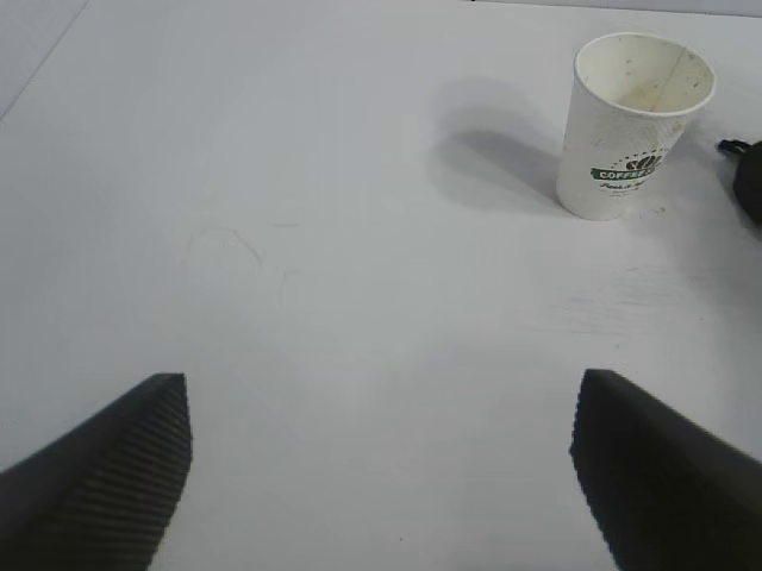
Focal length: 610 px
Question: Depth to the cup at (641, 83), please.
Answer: Approximately 44.9 cm.

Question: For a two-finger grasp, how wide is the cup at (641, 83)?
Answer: Approximately 7.7 cm.

